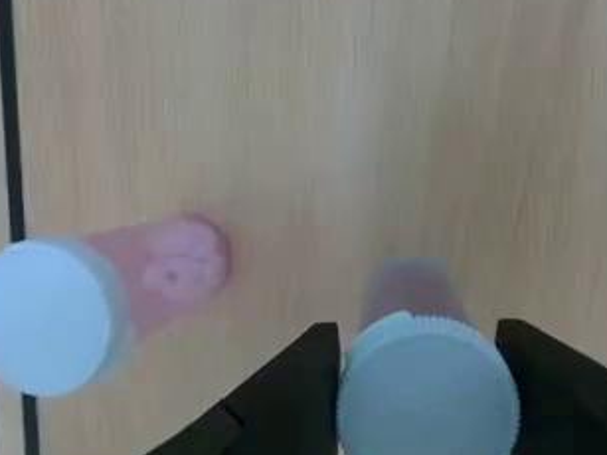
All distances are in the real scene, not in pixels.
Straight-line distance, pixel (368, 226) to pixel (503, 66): 0.048 meters.
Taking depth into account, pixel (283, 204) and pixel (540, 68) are 0.068 meters apart.
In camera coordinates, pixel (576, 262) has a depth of 0.143 meters.
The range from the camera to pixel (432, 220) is 0.150 meters.
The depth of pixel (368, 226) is 0.154 meters.
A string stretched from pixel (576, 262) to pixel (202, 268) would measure 0.087 meters.
